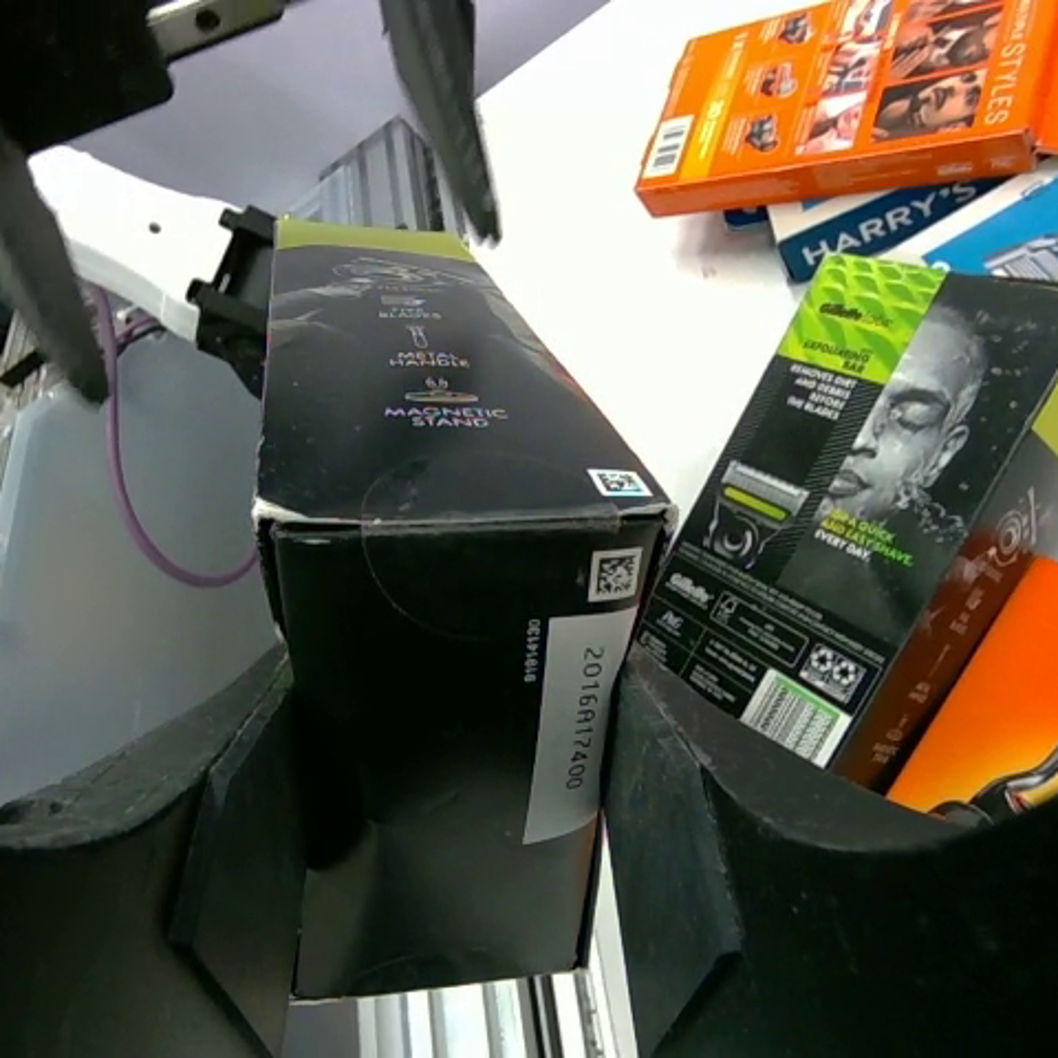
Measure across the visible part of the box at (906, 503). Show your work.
True span: about 10.6 cm
Opposite edges: (745, 415), (1023, 567)
Span in pixels = sqrt((1023 - 745)^2 + (567 - 415)^2) = 317 px
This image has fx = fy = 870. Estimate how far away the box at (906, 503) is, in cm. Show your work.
Depth = focal length * true span / span in pixels = 870 * 10.6 / 317 = 29.1 cm
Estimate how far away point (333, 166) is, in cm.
74.6
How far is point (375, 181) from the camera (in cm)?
69.3
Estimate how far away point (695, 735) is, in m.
0.09
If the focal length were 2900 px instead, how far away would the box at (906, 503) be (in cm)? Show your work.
Depth = focal length * true span / span in pixels = 2900 * 10.6 / 317 = 97.0 cm
